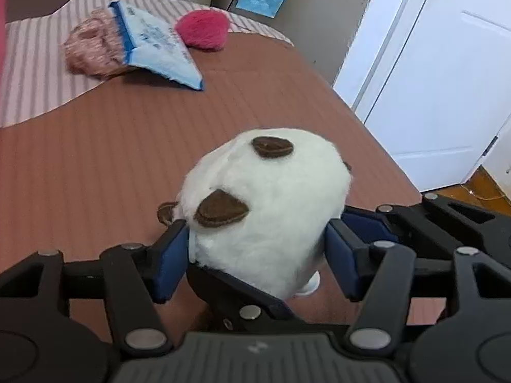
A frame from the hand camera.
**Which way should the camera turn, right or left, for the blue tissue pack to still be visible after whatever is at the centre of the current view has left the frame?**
left

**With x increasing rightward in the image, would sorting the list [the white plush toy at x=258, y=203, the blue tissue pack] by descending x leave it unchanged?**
yes

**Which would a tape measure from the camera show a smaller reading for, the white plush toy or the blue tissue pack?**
the white plush toy

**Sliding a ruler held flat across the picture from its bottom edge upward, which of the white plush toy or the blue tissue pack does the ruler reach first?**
the white plush toy

